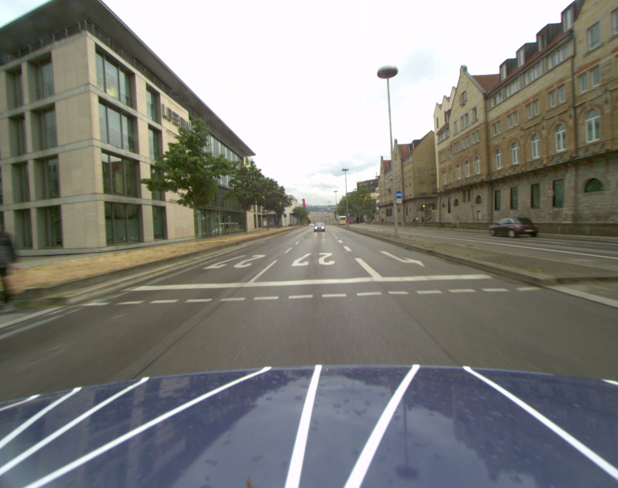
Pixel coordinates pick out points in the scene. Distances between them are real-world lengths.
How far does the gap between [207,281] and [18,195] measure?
25346 millimetres

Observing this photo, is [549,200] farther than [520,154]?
No

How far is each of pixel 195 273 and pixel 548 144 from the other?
30911mm

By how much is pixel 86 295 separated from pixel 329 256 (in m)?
9.20

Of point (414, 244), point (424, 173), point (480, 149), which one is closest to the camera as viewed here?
point (414, 244)

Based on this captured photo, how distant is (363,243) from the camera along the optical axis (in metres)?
20.2

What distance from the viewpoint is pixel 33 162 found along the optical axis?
865 inches

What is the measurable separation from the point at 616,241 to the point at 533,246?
5.47 meters

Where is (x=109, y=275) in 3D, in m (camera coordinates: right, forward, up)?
(-5.52, 8.32, -0.84)

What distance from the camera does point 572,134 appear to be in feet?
72.1

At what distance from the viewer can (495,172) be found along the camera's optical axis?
32.7 meters

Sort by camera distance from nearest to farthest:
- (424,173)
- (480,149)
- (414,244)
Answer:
(414,244) → (480,149) → (424,173)

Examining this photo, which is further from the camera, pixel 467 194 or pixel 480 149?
pixel 467 194

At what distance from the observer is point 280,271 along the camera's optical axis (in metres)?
10.1

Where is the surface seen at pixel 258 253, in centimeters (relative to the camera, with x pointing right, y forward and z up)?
(-276, 1618, -49)

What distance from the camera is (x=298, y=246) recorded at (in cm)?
1991

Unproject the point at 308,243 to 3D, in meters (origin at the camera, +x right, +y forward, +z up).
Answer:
(0.00, 22.45, 0.13)

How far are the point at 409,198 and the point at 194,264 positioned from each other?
196ft

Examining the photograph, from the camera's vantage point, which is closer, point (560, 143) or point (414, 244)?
point (414, 244)

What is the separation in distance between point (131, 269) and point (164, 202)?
2042cm

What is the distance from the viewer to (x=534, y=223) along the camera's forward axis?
61.3 ft

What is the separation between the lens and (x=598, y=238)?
53.3 feet

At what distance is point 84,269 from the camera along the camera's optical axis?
9.87 meters
